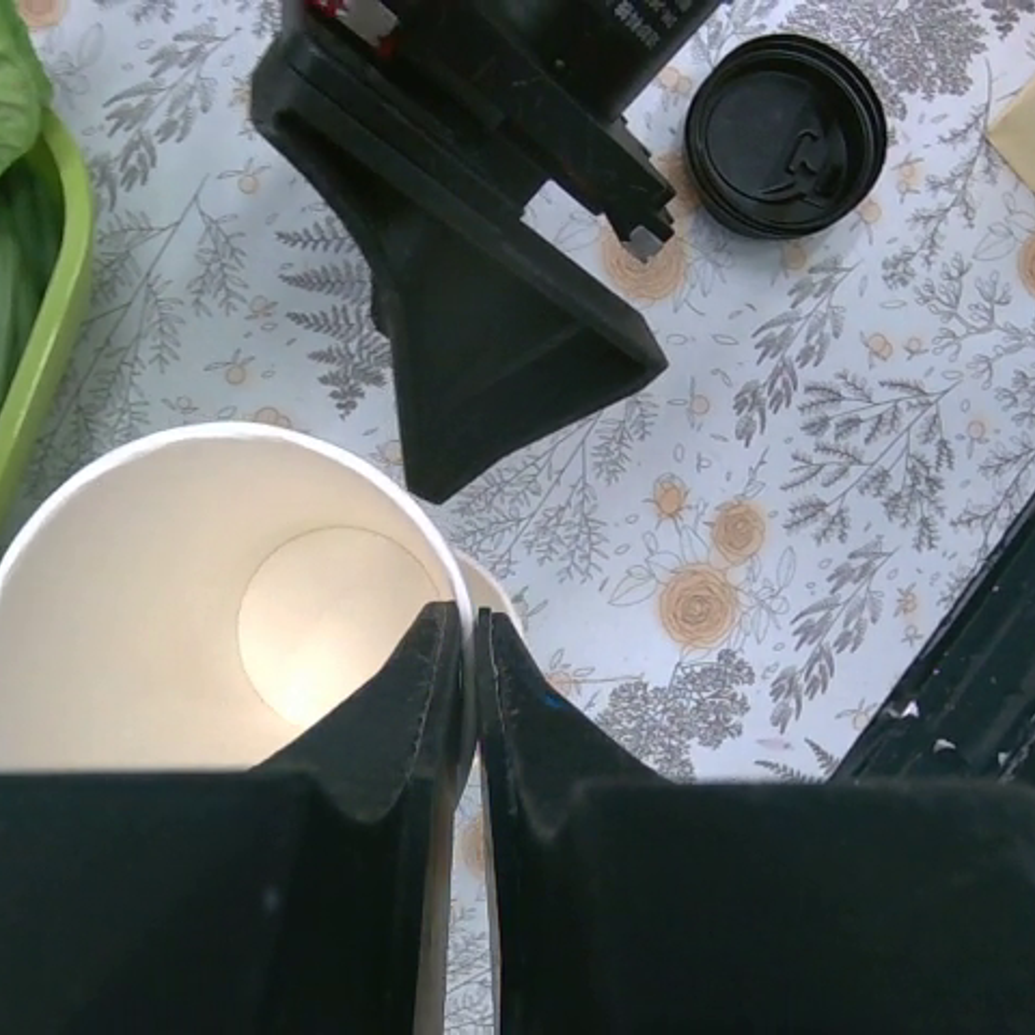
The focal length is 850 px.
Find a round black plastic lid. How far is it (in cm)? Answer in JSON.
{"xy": [783, 123], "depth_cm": 39.9}
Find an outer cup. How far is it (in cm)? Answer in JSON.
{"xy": [218, 576], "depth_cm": 18.8}
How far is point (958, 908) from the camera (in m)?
0.031
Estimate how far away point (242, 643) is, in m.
0.202
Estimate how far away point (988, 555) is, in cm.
43.2
